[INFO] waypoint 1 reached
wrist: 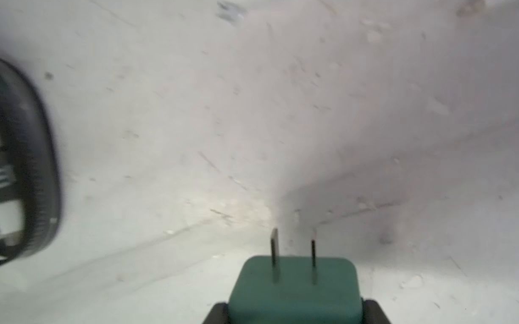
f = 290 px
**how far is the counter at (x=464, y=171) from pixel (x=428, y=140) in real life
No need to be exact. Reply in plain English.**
Best guess: 2 cm.

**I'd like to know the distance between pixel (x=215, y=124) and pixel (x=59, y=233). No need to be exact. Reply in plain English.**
My estimate is 11 cm.

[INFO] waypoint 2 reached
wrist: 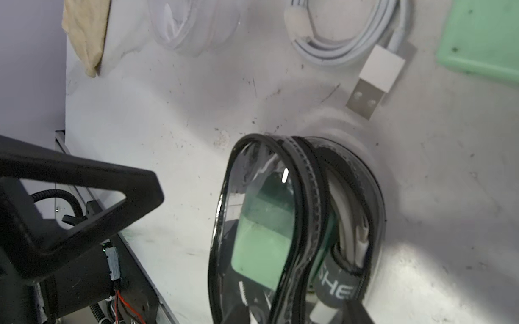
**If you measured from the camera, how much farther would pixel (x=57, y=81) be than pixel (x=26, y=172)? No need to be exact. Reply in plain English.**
Looks like 40 cm.

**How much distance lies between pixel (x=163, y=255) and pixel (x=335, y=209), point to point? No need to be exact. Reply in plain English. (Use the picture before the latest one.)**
Just about 9 cm.

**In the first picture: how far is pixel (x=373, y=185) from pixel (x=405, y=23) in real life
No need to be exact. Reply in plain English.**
Best guess: 6 cm.

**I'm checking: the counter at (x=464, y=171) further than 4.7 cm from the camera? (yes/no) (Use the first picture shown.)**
Yes.

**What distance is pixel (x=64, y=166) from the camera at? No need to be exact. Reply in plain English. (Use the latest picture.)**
Approximately 13 cm.

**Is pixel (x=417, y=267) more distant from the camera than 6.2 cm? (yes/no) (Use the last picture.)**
Yes.

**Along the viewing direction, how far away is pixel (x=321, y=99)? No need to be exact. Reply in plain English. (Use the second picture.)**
Roughly 14 cm from the viewpoint.

